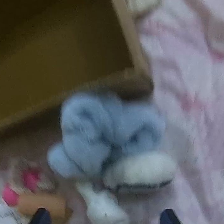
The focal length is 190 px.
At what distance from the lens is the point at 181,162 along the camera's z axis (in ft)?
0.520

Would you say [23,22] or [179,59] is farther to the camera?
[23,22]

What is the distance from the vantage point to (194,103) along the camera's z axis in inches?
6.82

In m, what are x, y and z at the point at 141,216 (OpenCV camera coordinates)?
(0.026, 0.087, 0.146)

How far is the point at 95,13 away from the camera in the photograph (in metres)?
0.232

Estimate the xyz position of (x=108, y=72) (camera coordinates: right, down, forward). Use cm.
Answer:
(-0.4, -4.6, 22.2)

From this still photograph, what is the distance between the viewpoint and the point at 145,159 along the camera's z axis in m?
0.126

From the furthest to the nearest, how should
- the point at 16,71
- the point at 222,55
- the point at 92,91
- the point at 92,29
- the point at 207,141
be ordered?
the point at 16,71, the point at 92,29, the point at 222,55, the point at 207,141, the point at 92,91

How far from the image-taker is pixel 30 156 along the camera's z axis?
0.230m

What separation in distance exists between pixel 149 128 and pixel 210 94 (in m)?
0.087

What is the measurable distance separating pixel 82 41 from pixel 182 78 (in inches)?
5.06

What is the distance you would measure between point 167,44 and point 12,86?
0.735 feet

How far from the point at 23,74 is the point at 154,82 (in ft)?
0.610

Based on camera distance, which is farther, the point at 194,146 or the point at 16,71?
the point at 16,71

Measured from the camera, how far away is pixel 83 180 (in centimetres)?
15.3

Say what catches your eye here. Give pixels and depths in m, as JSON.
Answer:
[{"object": "blue plush toy", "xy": [107, 129], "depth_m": 0.127}]

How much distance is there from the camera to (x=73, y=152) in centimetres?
13.2

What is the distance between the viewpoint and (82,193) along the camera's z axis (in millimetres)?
149
